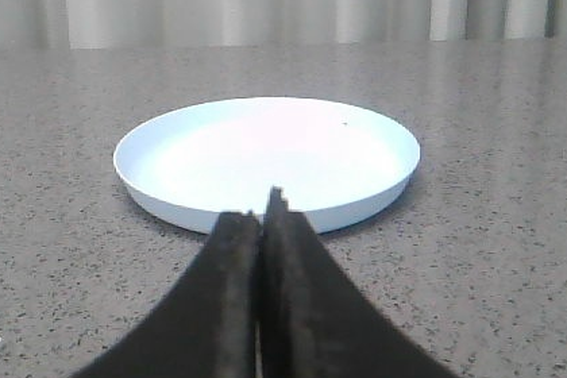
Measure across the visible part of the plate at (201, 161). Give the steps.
Real size ≈ 17.6 cm
Edges: (115, 166), (417, 163)
Size in pixels = √((417 - 115)² + (166 - 163)²) = 302 px
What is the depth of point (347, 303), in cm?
8.6
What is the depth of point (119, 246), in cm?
33.6
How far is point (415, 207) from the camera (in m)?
0.37
